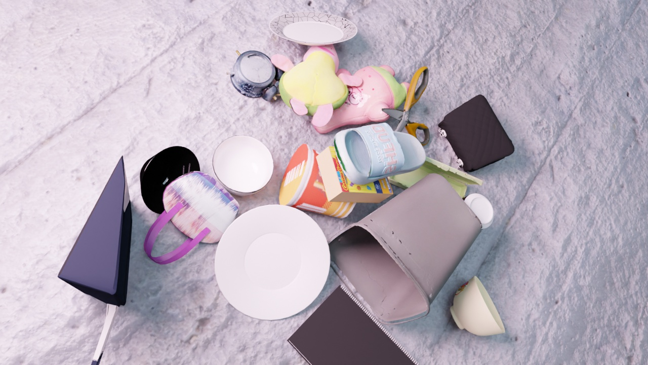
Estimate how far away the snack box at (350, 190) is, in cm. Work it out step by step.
Endpoints: (316, 156), (386, 198)
Actual size ≈ 14.9 cm
Apparent size = √((386 − 316)² + (198 − 156)²) = 82 px
Focal length ≈ 460 px
Depth = focal length × actual size ÷ apparent size = 460 × 14.9 ÷ 82 = 83.6 cm
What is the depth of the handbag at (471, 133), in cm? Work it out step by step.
Endpoints: (458, 107), (491, 163)
Actual size ≈ 15.2 cm
Apparent size = √((491 − 458)² + (163 − 107)²) = 65 px
Depth = focal length × actual size ÷ apparent size = 460 × 15.2 ÷ 65 = 107.6 cm
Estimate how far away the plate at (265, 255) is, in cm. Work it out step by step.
Endpoints: (213, 262), (329, 262)
Actual size ≈ 21.0 cm
Apparent size = 329 − 213 = 116 px
Depth = focal length × actual size ÷ apparent size = 460 × 21.0 ÷ 116 = 83.3 cm
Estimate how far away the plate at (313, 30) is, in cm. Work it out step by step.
Endpoints: (270, 28), (357, 28)
Actual size ≈ 18.8 cm
Apparent size = 357 − 270 = 87 px
Depth = focal length × actual size ÷ apparent size = 460 × 18.8 ÷ 87 = 99.4 cm
